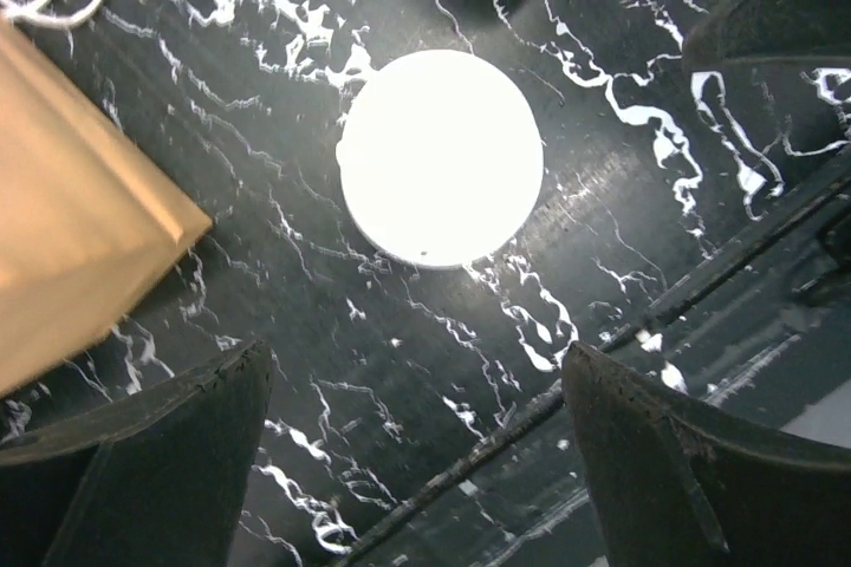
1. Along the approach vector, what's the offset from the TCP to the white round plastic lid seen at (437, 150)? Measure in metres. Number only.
0.10
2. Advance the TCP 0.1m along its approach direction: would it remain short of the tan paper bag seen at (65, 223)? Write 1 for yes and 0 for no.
0
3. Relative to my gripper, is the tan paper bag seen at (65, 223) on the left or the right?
left
